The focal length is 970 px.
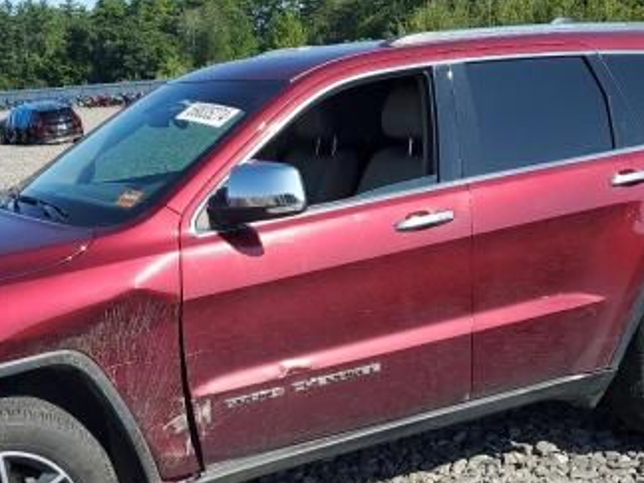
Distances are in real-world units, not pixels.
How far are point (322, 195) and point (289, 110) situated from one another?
0.43m

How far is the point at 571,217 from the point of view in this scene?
3.96 metres

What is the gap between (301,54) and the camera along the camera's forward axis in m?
4.18

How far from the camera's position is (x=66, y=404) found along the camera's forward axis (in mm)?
3251

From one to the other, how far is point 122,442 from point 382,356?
1.00 meters

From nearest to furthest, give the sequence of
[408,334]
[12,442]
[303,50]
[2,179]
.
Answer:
[12,442]
[408,334]
[303,50]
[2,179]

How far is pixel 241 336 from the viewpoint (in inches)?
129

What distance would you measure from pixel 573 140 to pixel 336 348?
55.8 inches

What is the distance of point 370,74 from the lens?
12.5 feet

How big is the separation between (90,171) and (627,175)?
2210mm

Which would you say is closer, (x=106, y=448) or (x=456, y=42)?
(x=106, y=448)

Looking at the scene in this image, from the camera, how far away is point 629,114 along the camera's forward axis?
169 inches

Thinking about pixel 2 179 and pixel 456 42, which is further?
pixel 2 179

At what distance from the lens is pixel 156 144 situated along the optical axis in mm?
3854

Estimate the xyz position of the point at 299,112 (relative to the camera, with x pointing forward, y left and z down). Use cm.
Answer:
(364, 9, -48)

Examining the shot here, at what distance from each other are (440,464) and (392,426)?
82 cm

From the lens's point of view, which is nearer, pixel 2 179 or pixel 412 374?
pixel 412 374

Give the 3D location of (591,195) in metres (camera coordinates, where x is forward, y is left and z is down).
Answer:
(4.01, -1.07, -0.18)

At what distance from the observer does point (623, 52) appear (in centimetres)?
442

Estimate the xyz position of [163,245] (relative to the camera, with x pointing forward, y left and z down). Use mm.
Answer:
(3199, 526, 13)

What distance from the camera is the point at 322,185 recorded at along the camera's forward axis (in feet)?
13.2

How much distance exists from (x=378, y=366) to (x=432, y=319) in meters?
0.29

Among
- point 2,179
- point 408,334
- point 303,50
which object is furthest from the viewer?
point 2,179
